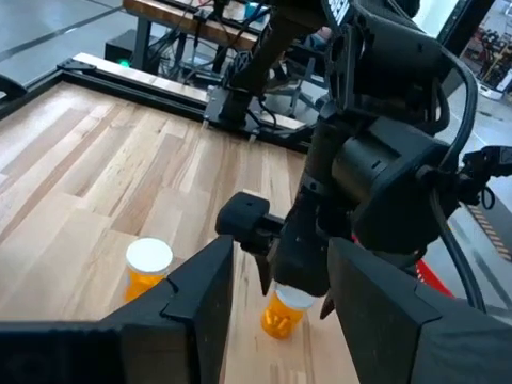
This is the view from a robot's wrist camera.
Operator: From this photo, how wide is the round white cap located at (148, 251)? [m] Round it.
Robot: 0.04m.
Operator: Give the 3D distance separating the orange bottle located at (290, 302) and the round white cap located at (148, 251). [m] Round it.
Robot: 0.15m.
